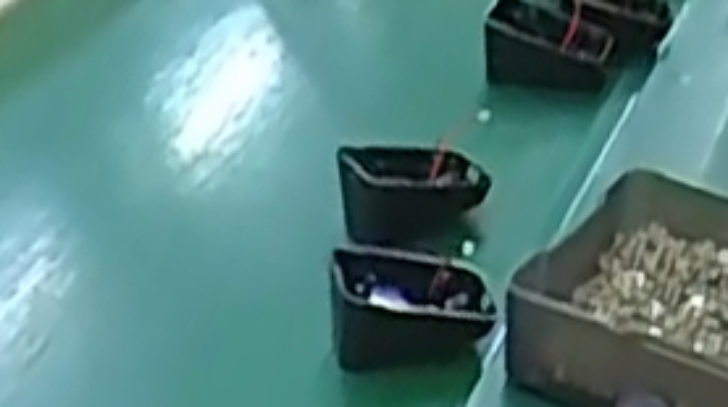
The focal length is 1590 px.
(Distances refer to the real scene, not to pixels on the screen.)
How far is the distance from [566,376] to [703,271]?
0.344ft

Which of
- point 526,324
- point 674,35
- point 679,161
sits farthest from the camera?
point 674,35

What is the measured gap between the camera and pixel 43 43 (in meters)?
1.036

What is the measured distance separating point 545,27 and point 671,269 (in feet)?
0.783

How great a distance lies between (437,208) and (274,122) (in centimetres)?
14.6

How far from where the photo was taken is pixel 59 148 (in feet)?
3.502

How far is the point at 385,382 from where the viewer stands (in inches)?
25.99

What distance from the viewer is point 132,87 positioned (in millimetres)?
1123

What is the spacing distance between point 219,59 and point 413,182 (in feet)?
0.752

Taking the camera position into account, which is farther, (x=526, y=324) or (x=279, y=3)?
(x=279, y=3)

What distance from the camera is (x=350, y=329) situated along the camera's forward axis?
0.664m

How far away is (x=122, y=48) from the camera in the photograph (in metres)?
1.122

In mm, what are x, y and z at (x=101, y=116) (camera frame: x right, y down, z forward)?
(-180, -60, 1100)

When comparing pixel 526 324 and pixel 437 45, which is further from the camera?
pixel 437 45

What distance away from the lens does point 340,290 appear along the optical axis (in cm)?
66.9

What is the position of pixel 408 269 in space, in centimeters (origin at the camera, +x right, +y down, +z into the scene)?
(1.9, 2.8, 68.0)

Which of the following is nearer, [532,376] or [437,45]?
[532,376]

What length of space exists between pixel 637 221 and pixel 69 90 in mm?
486

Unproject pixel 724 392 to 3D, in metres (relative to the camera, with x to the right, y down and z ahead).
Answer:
(0.131, 0.069, 0.574)

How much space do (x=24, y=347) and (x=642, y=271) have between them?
0.877 feet

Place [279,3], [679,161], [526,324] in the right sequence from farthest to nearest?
[279,3]
[679,161]
[526,324]

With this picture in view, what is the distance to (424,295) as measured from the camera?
68.2 cm

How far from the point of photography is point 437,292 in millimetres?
685
